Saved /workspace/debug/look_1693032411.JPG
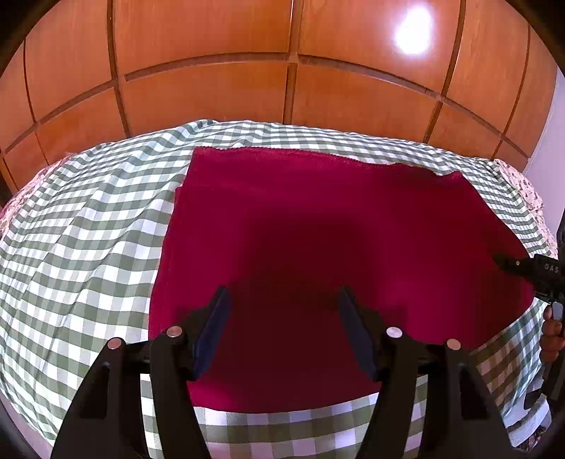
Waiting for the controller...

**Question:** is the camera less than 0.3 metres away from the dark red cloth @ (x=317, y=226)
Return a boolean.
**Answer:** true

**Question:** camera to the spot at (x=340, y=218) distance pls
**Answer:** 0.203 metres

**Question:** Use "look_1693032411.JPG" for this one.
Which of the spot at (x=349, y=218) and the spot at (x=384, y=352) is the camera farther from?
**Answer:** the spot at (x=349, y=218)

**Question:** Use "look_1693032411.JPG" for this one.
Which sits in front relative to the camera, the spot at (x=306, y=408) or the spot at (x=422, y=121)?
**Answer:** the spot at (x=306, y=408)

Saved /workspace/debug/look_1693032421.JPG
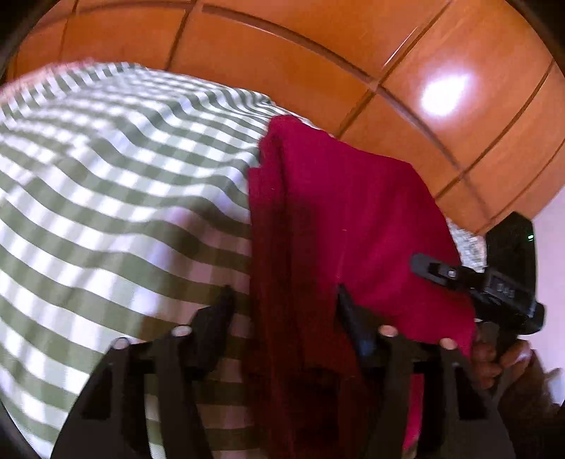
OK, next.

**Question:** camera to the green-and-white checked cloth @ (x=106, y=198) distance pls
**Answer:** 0.122 metres

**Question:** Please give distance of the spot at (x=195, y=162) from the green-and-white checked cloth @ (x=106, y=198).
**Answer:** 0.088 metres

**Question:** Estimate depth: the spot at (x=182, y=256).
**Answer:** 0.128 metres

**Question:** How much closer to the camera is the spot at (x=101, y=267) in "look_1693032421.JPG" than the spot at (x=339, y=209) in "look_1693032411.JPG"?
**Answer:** 0.116 metres

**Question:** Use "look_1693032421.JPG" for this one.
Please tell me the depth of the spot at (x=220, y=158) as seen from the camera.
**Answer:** 0.195 metres

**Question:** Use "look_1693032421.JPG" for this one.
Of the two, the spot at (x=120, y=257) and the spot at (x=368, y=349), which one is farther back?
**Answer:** the spot at (x=120, y=257)

